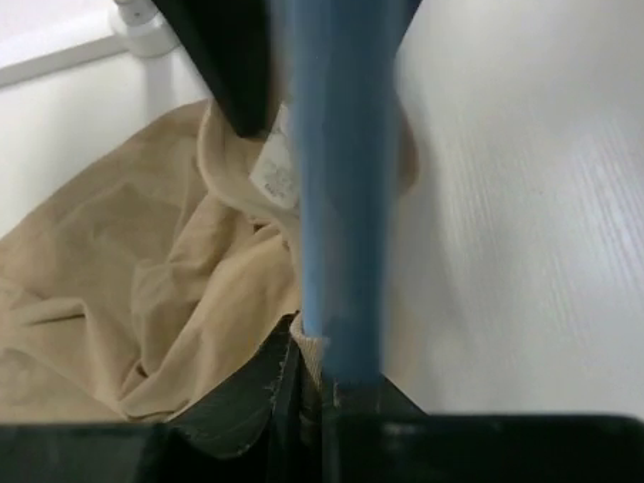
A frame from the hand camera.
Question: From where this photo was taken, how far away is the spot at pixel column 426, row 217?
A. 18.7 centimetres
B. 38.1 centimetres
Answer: B

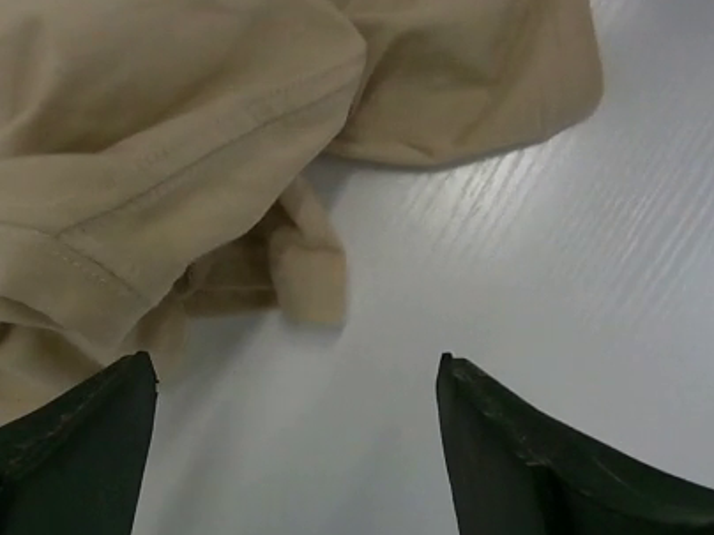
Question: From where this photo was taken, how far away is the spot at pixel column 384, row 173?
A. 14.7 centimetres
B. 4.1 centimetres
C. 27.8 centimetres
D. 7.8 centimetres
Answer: C

